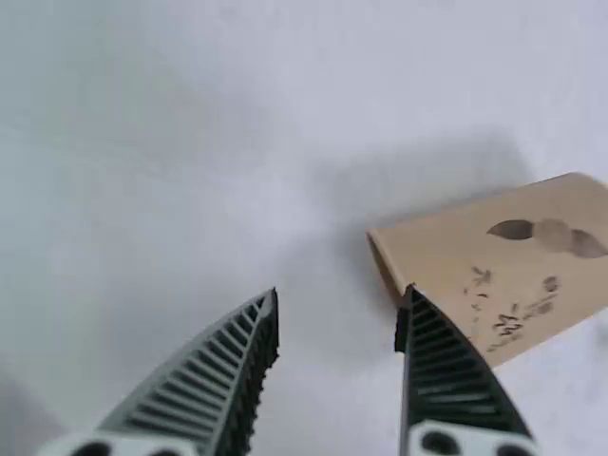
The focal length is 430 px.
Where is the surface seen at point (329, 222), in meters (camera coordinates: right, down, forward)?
(0.012, -0.003, 0.211)

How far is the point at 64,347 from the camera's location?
23.7 cm

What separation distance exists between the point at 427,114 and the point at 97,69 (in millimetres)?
168

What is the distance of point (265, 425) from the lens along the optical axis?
0.224 m

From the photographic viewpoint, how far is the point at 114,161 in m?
0.225

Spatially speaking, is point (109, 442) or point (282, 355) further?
point (282, 355)

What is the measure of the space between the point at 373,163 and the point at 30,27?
0.196 m

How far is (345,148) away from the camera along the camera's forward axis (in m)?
0.207

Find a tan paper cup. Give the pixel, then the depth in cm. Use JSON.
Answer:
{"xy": [503, 265], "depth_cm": 14.9}

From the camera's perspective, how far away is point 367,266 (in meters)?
0.210

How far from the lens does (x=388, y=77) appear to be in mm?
202

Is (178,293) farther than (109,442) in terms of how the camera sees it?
Yes

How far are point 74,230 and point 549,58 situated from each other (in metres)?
0.248

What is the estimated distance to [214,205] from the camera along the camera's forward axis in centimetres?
21.9

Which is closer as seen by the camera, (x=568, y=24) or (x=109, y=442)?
(x=109, y=442)

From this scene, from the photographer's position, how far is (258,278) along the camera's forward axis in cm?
21.9

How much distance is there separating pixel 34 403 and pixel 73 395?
26 millimetres

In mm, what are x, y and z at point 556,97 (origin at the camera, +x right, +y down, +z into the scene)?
(113, -59, 193)
